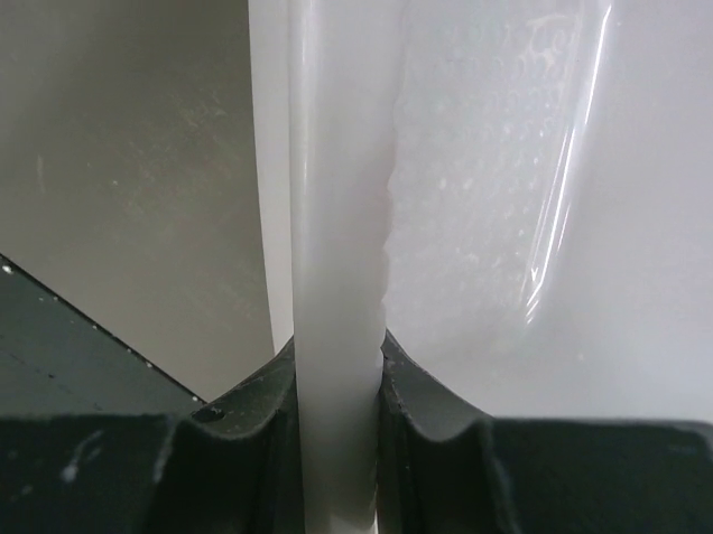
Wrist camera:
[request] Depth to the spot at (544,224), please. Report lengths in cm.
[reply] Around 34.5 cm.
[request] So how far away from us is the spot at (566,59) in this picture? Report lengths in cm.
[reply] It's 29.3 cm away.
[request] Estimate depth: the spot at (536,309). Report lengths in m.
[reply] Depth: 0.368 m.
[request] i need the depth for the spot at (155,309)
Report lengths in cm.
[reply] That's 37.8 cm.
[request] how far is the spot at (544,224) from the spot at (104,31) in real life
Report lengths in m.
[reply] approx 0.352 m
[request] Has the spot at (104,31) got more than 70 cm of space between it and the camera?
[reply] nope
